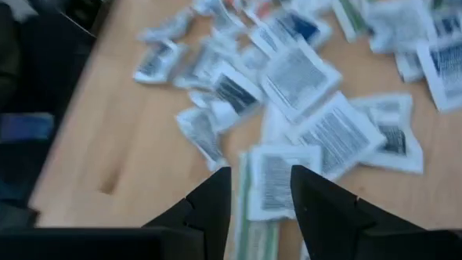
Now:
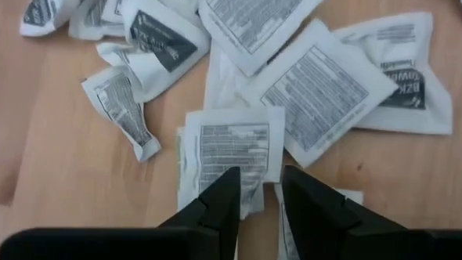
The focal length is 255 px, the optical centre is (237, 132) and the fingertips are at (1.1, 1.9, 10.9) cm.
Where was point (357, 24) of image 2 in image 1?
[363, 97]
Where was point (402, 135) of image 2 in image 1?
[391, 171]
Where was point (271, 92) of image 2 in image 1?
[306, 134]
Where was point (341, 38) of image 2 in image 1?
[353, 105]
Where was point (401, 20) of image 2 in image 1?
[391, 98]
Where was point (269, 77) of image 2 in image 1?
[306, 125]
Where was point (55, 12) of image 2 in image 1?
[164, 69]
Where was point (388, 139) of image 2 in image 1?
[382, 174]
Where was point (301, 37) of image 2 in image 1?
[327, 101]
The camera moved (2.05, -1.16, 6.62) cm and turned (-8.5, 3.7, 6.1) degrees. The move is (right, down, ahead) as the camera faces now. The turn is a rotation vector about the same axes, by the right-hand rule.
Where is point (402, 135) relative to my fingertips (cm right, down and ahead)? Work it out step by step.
Match in image 1: (391, 171)
Lens distortion: small
With the camera's turn undone = (391, 171) rotated by (8.5, -3.7, -6.1) degrees = (370, 117)
Parallax in x = 370 − 402 = -32 px
Pixels from centre = 370 − 237 = 133 px
Depth = (focal length × move right − pixels from centre × move ahead) / parallax = (255 × 2.05 − 133 × 6.62) / (-32) = (522.75 − 880.46) / (-32) = -357.71 / (-32) = 11.2 cm
Right of the camera = (x − centre x) × depth / focal length = (402 − 237) × 11.2 / 255 = 7.2 cm
Down from the camera = (y − centre y) × depth / focal length = (135 − 132) × 11.2 / 255 = 0.1 cm
From the fingertips = (right, down, depth) − fingertips = (7.2, 0.1, 11.2) − (1.1, 1.9, 10.9) = (6.1, -1.8, 0.3) cm
Between the fingers? no
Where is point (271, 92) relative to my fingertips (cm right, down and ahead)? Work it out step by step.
Match in image 1: (306, 134)
Lens distortion: small
With the camera's turn undone = (306, 134) rotated by (8.5, -3.7, -6.1) degrees = (287, 90)
Parallax in x = 287 − 271 = 16 px
Pixels from centre = 287 − 237 = 50 px
Depth = (focal length × move right − pixels from centre × move ahead) / parallax = (255 × 2.05 − 50 × 6.62) / 16 = (522.75 − 331) / 16 = 191.75 / 16 = 12.0 cm
Right of the camera = (x − centre x) × depth / focal length = (271 − 237) × 12.0 / 255 = 1.6 cm
Down from the camera = (y − centre y) × depth / focal length = (92 − 132) × 12.0 / 255 = -1.9 cm
From the fingertips = (right, down, depth) − fingertips = (1.6, -1.9, 12.0) − (1.1, 1.9, 10.9) = (0.5, -3.8, 1.1) cm
Between the fingers? no
